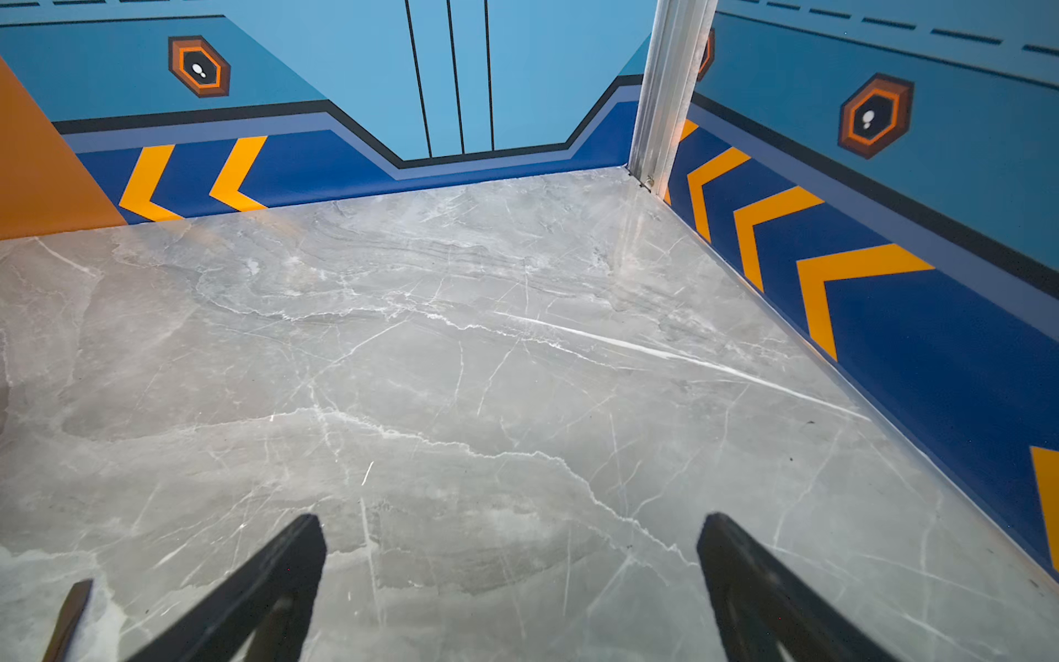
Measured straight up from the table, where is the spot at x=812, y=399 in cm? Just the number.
0.0

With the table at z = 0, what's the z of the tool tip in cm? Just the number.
8.4

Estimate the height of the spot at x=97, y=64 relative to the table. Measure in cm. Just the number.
11.5

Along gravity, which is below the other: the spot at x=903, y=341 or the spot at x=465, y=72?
spot at x=903, y=341

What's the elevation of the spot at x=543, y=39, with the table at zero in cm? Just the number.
11.3

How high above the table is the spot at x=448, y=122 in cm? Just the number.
4.8

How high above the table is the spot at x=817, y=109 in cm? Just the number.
9.6

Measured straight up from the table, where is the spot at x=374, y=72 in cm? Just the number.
9.6

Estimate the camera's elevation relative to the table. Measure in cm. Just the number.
18.6

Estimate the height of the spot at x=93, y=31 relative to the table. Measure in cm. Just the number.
13.6

